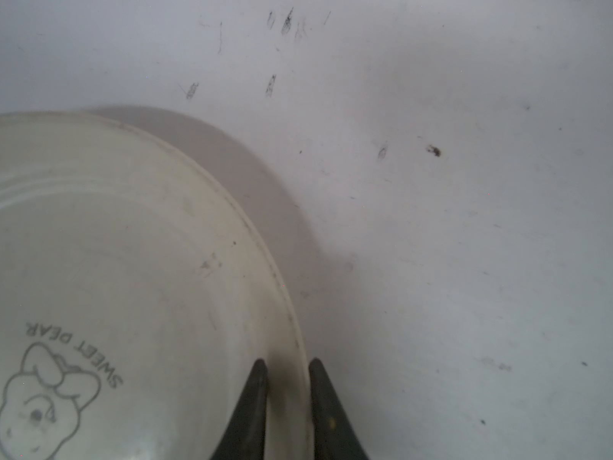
Estimate the distance between the camera and the surface at 422,123. Answer in m. A rough figure will do.
0.13 metres.

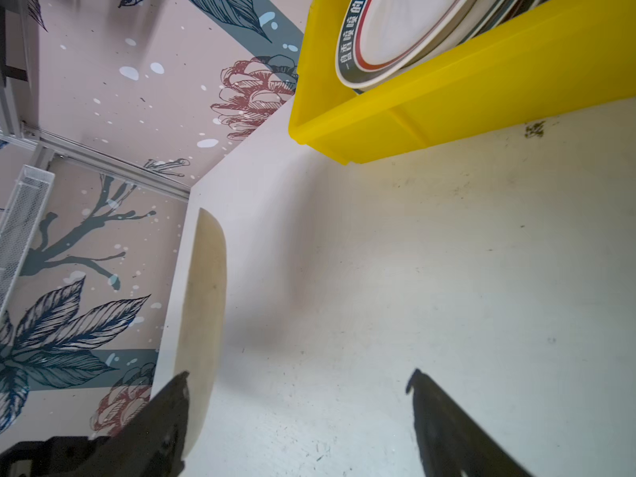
Estimate the distance between the camera and the surface at 246,79. Answer in m. A rough figure will do.
0.49 metres.

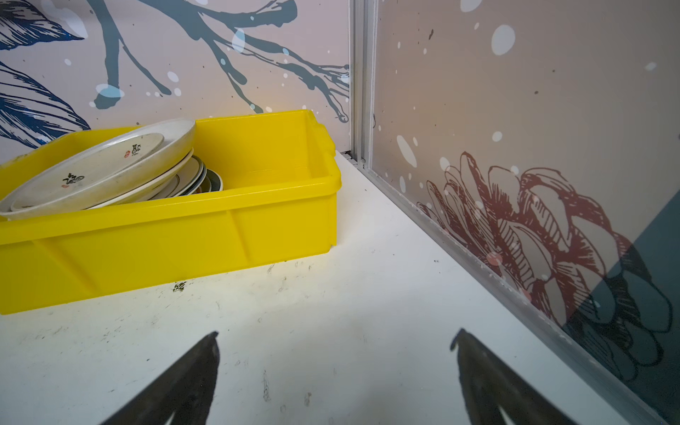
Estimate the distance between the camera and the surface at 206,237. Answer in m. A rough figure will do.
0.23 metres.

